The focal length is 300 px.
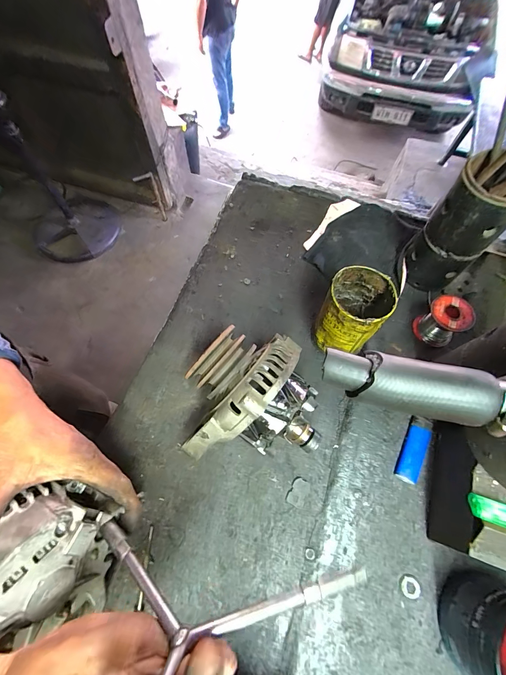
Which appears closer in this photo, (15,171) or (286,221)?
(286,221)

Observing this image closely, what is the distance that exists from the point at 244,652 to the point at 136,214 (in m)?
1.882

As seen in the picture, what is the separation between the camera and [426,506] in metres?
0.346

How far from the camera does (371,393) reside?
0.157 metres

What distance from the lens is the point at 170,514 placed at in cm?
34.5

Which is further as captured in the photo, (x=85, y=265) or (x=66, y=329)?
(x=85, y=265)

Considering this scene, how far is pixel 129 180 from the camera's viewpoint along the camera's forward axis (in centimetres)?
151.0

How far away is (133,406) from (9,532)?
185mm

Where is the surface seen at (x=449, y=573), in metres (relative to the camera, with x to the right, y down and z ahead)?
(0.210, 0.252, 0.320)

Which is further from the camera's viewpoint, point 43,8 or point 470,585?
point 43,8

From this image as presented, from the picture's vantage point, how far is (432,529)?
323mm

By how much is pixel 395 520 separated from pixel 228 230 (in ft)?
1.586

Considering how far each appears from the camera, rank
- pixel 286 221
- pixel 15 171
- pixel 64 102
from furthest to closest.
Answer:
pixel 15 171 → pixel 64 102 → pixel 286 221

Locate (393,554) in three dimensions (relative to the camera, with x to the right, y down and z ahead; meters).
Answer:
(0.153, 0.238, 0.326)

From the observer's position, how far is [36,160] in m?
1.574

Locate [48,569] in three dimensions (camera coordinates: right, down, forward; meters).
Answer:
(-0.153, 0.173, 0.223)

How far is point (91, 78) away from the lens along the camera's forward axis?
1128 millimetres

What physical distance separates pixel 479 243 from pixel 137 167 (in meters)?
1.511

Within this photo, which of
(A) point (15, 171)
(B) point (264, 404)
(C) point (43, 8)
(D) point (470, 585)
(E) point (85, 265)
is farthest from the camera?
(A) point (15, 171)

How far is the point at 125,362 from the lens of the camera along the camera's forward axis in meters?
1.286

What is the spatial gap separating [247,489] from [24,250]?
175.6 centimetres

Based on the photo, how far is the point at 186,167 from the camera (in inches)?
70.53

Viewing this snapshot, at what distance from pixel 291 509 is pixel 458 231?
1.250 feet
